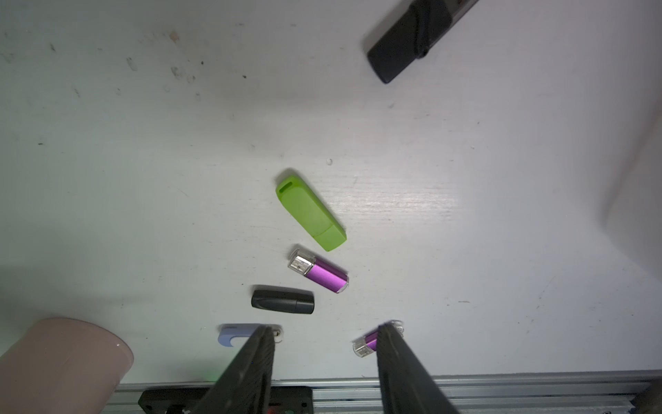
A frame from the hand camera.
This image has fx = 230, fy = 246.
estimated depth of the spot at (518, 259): 18.3 cm
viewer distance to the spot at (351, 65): 11.9 cm
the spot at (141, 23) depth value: 11.0 cm
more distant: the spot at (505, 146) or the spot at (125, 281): the spot at (125, 281)
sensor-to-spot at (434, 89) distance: 12.5 cm
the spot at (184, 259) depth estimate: 17.8 cm
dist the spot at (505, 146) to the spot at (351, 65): 10.3 cm
